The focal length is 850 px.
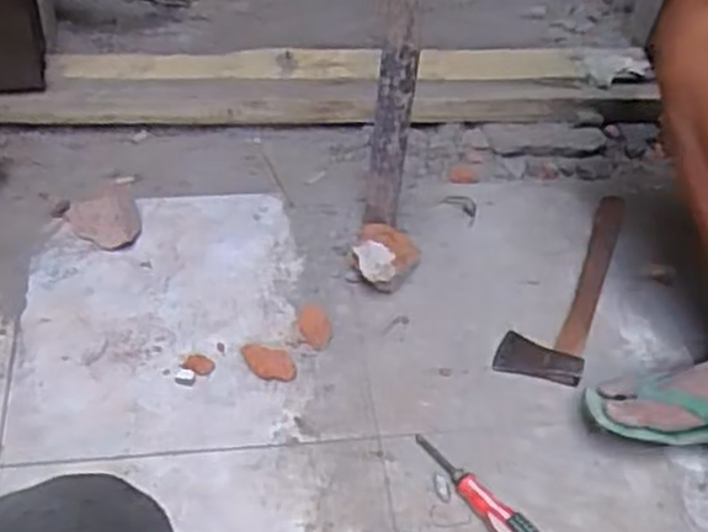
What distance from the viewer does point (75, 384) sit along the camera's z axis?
0.938m

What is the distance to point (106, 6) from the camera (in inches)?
55.35

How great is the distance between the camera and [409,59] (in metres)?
0.902

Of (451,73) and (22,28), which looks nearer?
(22,28)

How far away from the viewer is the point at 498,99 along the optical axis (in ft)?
4.129

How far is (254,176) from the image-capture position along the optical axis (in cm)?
119.6

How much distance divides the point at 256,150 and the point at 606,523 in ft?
2.251

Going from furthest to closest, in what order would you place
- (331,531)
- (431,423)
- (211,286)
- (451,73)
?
(451,73) > (211,286) > (431,423) > (331,531)

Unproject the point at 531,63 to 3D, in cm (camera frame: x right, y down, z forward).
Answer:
(26.7, -30.5, 128.9)

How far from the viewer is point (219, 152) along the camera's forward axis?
4.003ft

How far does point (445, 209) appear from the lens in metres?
1.163

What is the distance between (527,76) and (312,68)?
32.3cm

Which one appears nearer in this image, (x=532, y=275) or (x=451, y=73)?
(x=532, y=275)

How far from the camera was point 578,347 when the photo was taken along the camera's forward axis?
1010 mm

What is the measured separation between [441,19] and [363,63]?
358mm

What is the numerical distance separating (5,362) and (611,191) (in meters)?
0.811

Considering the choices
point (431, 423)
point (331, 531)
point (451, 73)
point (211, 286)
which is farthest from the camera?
point (451, 73)

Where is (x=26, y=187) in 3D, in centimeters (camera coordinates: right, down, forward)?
(-44.2, -10.5, 114.3)

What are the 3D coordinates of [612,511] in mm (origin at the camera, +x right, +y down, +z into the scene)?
(264, 251, 865)

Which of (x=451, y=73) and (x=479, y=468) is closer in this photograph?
(x=479, y=468)

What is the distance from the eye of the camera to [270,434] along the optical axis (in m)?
0.910

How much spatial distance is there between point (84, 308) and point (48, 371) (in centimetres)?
9.5
